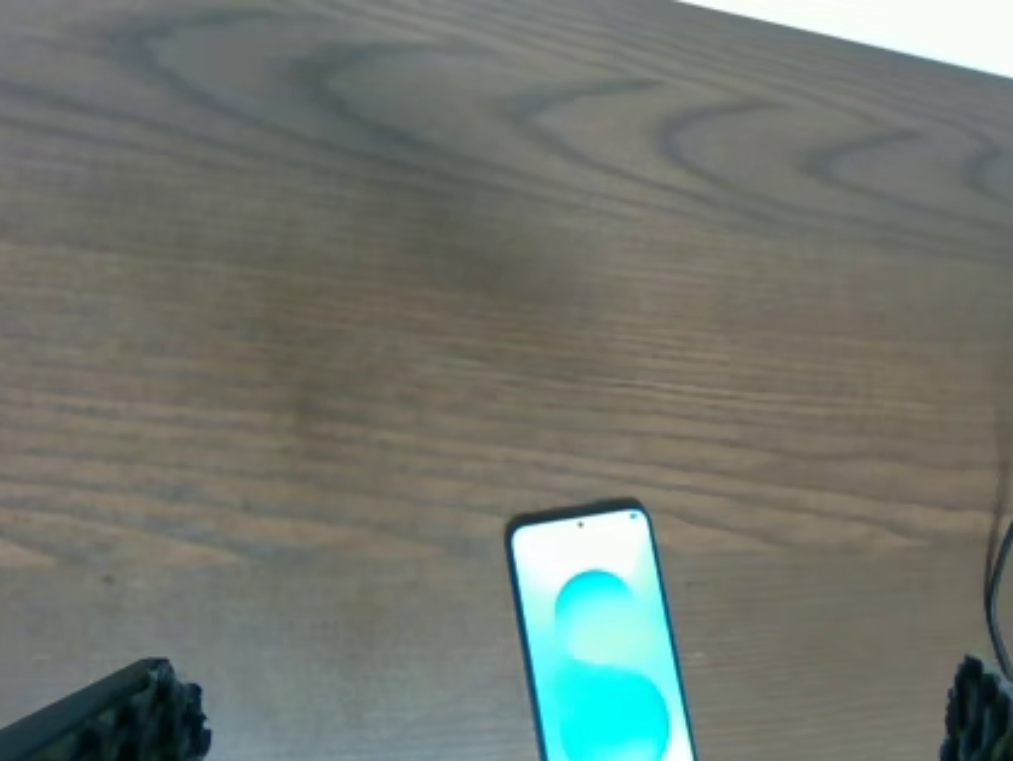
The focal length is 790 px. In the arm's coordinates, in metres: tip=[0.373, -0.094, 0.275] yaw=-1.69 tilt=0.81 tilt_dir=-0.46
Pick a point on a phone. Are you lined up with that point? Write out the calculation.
Phone: at (609, 701)
Where the gripper would land if lowered vertically: (366, 681)
Gap right in the image ≈ 0.113 m
Gap up in the image ≈ -0.008 m
Image right, in the arm's axes = (cos(yaw), sin(yaw)) = (cos(-1.69), sin(-1.69)) = (-0.119, -0.993)
Image up, in the arm's axes = (-sin(yaw), cos(yaw)) = (0.993, -0.119)
Move = gap right * image right + gap up * image up = 0.113 * (-0.119, -0.993) + (-0.008) * (0.993, -0.119) = (-0.021, -0.111) m
Target = tip + move = (0.373, -0.094) + (-0.021, -0.111) = (0.352, -0.205) m
Length of the move = sqrt((-0.021)^2 + (-0.111)^2) = 0.113 m
Lined up (within 0.02 m)? 0.113 >= 0.02, so no
